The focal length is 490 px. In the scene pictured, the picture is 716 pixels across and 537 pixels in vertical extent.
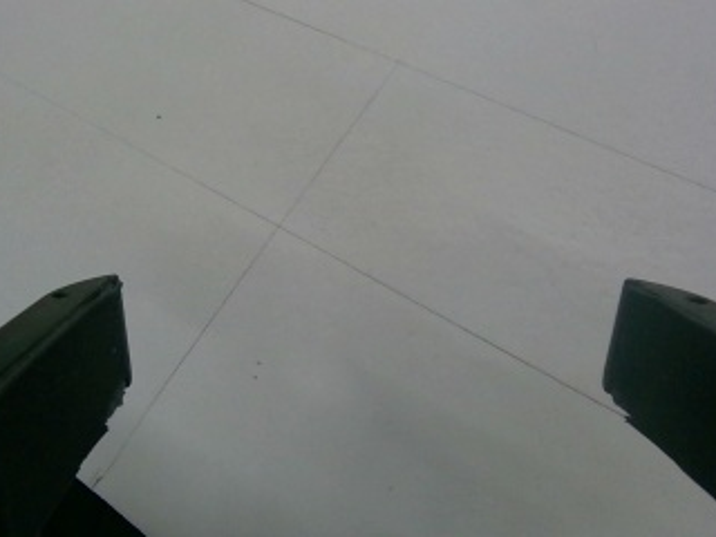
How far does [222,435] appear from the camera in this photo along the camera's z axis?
0.16 meters

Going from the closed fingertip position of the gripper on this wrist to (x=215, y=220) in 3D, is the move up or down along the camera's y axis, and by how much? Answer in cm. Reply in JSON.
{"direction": "up", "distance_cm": 2.5}

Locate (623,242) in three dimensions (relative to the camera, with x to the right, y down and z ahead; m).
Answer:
(0.094, -0.009, 0.182)

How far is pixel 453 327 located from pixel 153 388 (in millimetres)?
105

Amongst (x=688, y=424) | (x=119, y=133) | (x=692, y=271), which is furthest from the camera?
(x=119, y=133)

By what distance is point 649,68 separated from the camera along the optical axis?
8.31 inches

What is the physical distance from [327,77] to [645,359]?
170mm

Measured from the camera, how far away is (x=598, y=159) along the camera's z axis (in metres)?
0.19

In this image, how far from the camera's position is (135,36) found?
0.729ft

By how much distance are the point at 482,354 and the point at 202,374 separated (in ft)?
0.31

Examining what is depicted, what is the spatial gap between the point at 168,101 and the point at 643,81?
0.656 feet

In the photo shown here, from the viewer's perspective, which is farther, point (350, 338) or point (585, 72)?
point (585, 72)

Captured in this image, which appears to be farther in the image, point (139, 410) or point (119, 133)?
point (119, 133)

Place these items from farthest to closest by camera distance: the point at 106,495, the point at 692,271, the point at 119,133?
the point at 119,133
the point at 692,271
the point at 106,495

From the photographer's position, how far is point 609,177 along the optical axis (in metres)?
0.19

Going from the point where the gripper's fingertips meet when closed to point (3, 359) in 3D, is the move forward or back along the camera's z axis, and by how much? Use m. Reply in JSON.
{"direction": "back", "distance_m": 0.054}

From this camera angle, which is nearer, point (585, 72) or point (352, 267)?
point (352, 267)

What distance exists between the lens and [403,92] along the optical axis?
0.21 metres

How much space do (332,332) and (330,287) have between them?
1.7 cm

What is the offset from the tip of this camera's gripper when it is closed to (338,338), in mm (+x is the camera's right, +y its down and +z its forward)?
(-7, 18, 56)

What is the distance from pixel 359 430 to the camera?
0.519 ft

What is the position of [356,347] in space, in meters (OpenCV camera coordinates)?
(-0.001, 0.027, 0.168)

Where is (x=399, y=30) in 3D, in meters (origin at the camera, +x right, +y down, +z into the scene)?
(0.018, -0.108, 0.221)

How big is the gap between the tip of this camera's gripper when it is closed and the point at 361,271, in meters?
0.07

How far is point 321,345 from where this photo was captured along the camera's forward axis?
0.17 meters

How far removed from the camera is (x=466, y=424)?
15.9 centimetres

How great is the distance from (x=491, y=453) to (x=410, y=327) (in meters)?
0.05
